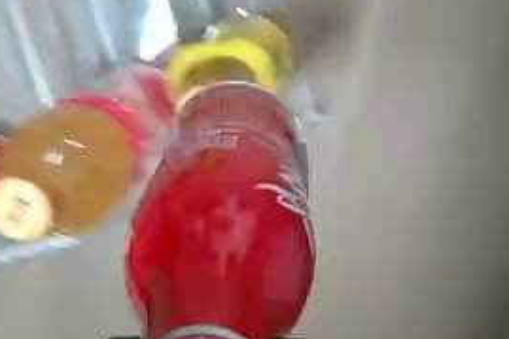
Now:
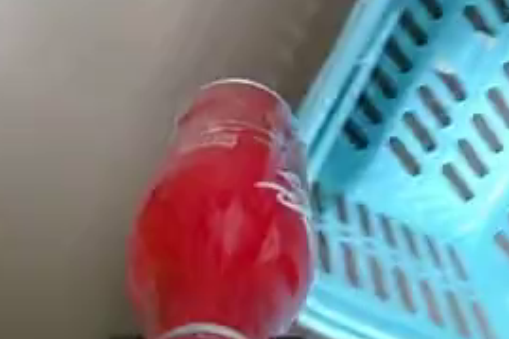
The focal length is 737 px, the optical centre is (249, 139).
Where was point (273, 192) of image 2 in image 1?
moved
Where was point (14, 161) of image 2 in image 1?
[423, 211]
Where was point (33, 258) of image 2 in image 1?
[445, 298]
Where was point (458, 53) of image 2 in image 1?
out of view
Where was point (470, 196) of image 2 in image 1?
out of view
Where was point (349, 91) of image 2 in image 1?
out of view
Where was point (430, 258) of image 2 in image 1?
out of view
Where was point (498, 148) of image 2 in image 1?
out of view
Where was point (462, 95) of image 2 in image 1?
out of view
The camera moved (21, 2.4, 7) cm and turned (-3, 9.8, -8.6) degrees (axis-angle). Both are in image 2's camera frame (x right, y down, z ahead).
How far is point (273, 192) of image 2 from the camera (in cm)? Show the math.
In image 1: it moved, so can't triangulate
Estimated depth: about 19.2 cm
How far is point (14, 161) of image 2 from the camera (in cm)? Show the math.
In image 1: (423, 211)
Lens distortion: small
Without the rotation = (423, 211) rotated by (3, -9.8, 8.6) degrees = (284, 186)
Parallax in x = 284 - 14 = 270 px
Pixels from centre = 284 - 249 = 35 px
Depth = (focal length * move right - pixels from centre * move ahead) / parallax = (737 * 21 - 35 * 7) / 270 = (15477 - 245) / 270 = 15232 / 270 = 56.4 cm
